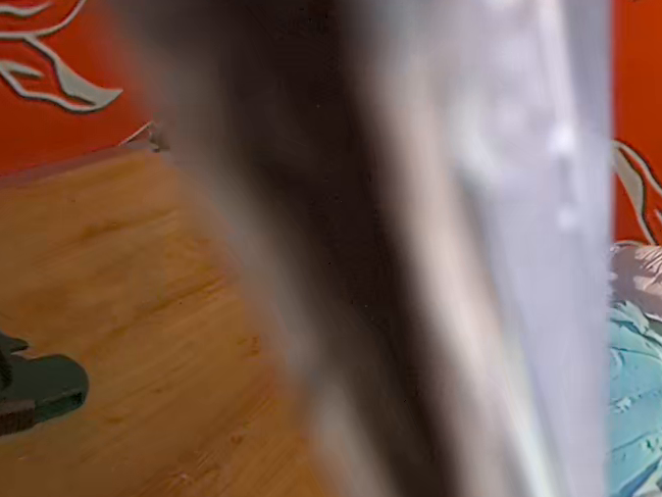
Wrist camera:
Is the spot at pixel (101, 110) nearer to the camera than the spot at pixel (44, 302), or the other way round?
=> spot at pixel (44, 302)
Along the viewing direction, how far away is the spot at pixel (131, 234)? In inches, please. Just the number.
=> 30.4
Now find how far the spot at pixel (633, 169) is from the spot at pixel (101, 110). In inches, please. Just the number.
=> 23.2
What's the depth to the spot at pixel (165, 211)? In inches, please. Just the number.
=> 32.2
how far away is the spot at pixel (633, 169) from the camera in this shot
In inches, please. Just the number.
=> 26.9
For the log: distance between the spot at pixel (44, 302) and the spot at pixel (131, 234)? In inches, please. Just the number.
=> 4.8
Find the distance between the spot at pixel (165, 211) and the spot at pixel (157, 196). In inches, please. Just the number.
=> 1.1
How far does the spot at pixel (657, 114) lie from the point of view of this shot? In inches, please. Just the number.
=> 25.6
